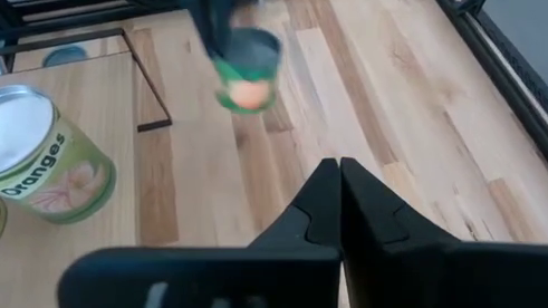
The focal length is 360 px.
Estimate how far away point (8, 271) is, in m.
0.275
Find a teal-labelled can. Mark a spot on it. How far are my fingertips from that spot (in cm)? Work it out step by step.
Where the fingertips would meet: at (333, 177), depth ≈ 10.9 cm
Teal-labelled can: at (248, 63), depth ≈ 34.3 cm
Forward = object depth - fingertip depth = 34.3 - 10.9 = 23.4 cm
Right of the fingertips ≈ -5.7 cm
Down from the fingertips ≈ -6.8 cm
Total distance = sqrt(forward^2 + right^2 + down^2) = sqrt(23.4^2 + (-5.7)^2 + (-6.8)^2) = 25.0 cm
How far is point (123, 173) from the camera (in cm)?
32.1
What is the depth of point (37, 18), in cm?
62.4
